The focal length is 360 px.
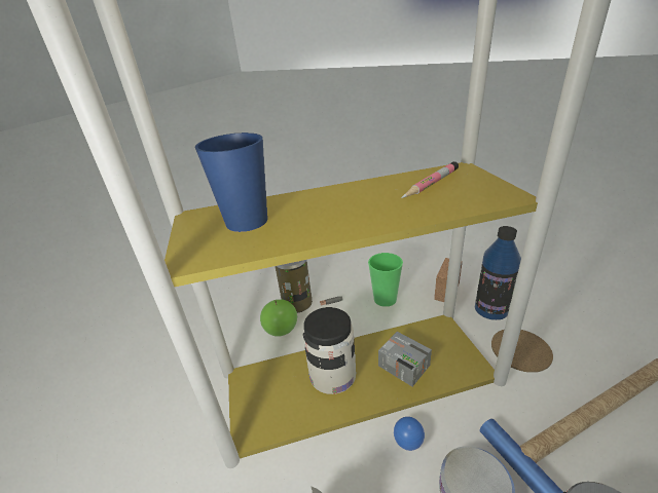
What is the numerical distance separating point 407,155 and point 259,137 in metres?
1.285

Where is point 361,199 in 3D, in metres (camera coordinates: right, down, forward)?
(0.042, -0.061, 0.471)

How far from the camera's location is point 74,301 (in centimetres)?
87.2

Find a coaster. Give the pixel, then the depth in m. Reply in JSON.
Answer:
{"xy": [526, 351], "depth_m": 0.637}

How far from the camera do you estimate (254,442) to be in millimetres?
529

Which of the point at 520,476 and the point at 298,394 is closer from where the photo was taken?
the point at 520,476

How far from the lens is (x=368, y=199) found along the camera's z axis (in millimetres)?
469

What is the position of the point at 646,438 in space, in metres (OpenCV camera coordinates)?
(0.438, 0.265, 0.502)

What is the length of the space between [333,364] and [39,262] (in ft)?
3.224

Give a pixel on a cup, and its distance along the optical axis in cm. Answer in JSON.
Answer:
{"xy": [385, 279], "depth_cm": 72.3}

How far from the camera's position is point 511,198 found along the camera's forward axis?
0.440m

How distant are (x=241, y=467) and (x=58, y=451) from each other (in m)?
0.291

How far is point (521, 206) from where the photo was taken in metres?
0.422

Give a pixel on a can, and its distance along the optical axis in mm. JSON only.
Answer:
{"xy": [295, 285], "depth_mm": 732}

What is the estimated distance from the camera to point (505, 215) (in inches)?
16.60

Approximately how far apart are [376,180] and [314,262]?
0.446 m

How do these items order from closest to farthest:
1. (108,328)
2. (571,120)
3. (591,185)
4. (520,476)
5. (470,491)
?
(571,120)
(470,491)
(520,476)
(108,328)
(591,185)

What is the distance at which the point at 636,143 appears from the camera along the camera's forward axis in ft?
4.896

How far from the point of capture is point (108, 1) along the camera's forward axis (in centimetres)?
35.4

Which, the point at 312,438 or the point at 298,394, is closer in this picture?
the point at 312,438

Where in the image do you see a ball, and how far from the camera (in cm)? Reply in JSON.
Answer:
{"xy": [408, 433], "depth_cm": 49.3}
